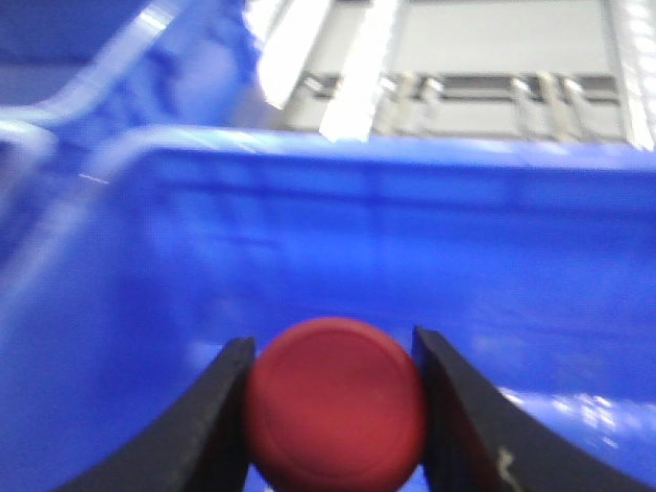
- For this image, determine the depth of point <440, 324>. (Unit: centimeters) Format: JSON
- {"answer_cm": 36.8}
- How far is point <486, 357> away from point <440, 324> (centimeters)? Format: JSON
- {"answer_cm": 3.7}
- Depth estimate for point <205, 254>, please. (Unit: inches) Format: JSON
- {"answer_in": 14.0}
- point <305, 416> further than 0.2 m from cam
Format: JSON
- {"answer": false}
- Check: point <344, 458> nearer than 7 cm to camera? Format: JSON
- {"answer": false}
